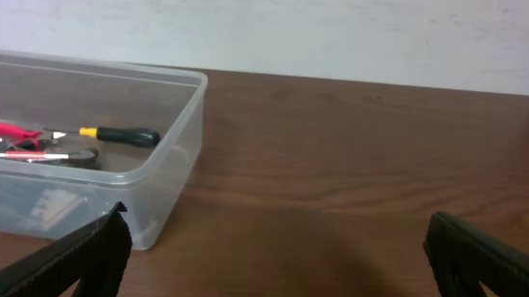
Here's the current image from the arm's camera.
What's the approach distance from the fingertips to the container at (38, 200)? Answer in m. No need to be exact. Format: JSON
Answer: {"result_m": 0.11}
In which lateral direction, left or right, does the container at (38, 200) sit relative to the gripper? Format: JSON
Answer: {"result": "left"}
